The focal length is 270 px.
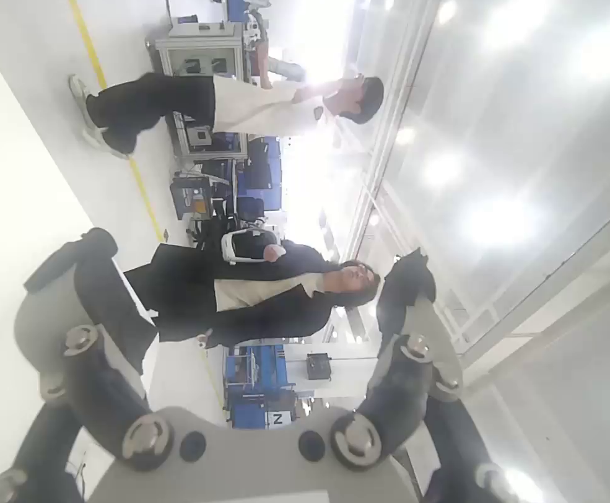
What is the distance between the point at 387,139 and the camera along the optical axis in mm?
6749

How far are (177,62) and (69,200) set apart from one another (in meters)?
2.981

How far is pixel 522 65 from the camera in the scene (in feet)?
13.661

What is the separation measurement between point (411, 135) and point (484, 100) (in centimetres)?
172.6

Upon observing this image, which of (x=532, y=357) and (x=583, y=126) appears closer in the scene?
(x=583, y=126)

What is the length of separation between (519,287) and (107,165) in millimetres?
5439

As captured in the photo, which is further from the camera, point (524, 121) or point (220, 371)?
point (220, 371)

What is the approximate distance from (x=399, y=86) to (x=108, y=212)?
6440 millimetres

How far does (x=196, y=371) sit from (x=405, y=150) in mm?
6155

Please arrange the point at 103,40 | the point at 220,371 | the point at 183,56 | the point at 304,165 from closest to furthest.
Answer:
the point at 103,40, the point at 183,56, the point at 220,371, the point at 304,165

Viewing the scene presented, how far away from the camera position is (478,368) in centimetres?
549.3

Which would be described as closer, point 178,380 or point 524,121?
point 178,380

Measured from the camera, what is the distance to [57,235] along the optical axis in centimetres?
39.9

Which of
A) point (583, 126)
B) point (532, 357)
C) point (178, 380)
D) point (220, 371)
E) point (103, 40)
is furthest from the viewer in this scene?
point (220, 371)

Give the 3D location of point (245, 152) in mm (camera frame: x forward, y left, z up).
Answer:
(3180, 735, 1175)

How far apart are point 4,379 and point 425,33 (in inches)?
287.22

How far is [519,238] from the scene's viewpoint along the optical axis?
14.800 feet

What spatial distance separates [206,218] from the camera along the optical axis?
3.631m

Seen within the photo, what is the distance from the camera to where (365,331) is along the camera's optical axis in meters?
7.521

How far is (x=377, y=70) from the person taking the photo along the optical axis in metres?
6.697

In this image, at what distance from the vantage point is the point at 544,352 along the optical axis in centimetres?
463.7

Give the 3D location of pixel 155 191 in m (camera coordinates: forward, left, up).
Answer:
(2.553, 1.519, 0.605)

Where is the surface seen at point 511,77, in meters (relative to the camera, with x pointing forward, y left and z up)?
(4.326, -2.750, 2.406)
